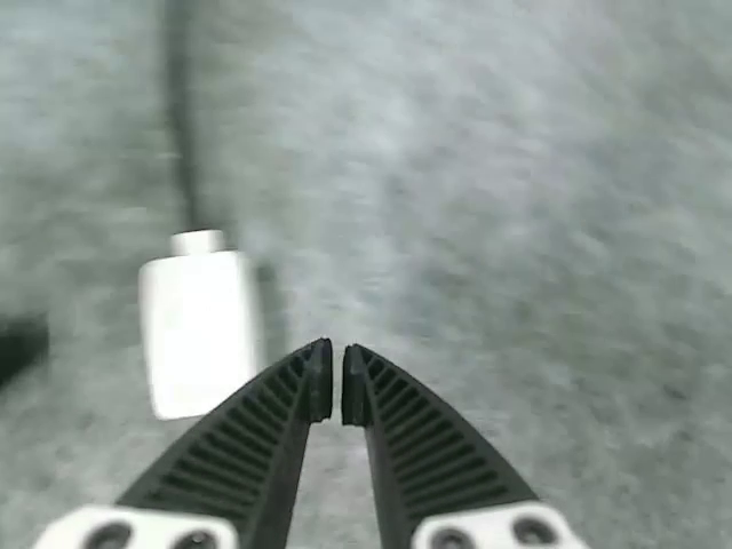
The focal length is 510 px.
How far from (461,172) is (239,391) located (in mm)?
110

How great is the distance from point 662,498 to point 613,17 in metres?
0.168

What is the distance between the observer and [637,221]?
0.589ft

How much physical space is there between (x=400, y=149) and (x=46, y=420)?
152 mm

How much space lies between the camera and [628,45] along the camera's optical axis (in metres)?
0.180

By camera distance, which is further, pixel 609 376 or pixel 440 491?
pixel 609 376

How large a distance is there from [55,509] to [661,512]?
20.9 cm

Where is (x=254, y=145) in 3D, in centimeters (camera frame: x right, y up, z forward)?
(-4.2, 4.4, 17.7)

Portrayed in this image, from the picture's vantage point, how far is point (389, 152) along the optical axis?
0.584 ft

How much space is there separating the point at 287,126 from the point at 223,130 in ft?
0.072

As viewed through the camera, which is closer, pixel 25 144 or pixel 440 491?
pixel 440 491

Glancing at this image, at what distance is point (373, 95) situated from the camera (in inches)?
7.01

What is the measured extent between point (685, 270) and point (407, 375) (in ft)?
0.400

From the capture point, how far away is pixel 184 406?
6.55 inches

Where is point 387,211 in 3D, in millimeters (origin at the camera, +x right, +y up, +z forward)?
(4, 22, 178)

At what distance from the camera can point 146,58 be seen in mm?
177

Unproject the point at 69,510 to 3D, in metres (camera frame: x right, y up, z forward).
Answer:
(-0.105, -0.081, 0.176)

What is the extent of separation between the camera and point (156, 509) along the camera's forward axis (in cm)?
7.6

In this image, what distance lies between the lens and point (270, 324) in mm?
177

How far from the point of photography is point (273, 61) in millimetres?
178
